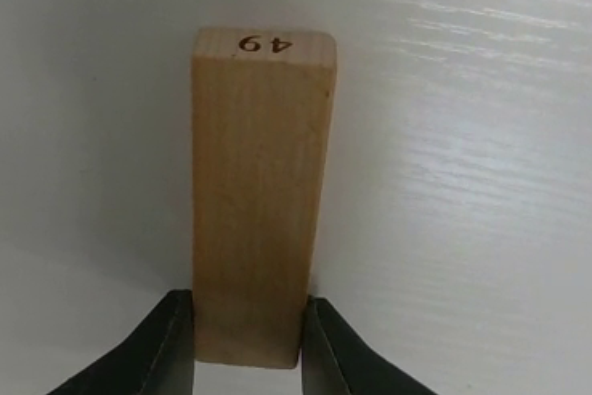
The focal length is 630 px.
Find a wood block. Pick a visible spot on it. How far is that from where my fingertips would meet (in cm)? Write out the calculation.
Where the fingertips would meet: pixel (243, 308), depth ≈ 14.9 cm
Wood block: pixel (263, 84), depth ≈ 10.6 cm
Forward = object depth - fingertip depth = 10.6 - 14.9 = -4.3 cm
Right of the fingertips ≈ 0.4 cm
Down from the fingertips ≈ -4.4 cm
Distance = sqrt(forward^2 + right^2 + down^2) = sqrt((-4.3)^2 + 0.4^2 + (-4.4)^2) = 6.2 cm
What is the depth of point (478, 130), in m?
0.123
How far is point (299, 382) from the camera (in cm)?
16.9
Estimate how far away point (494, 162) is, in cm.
12.7
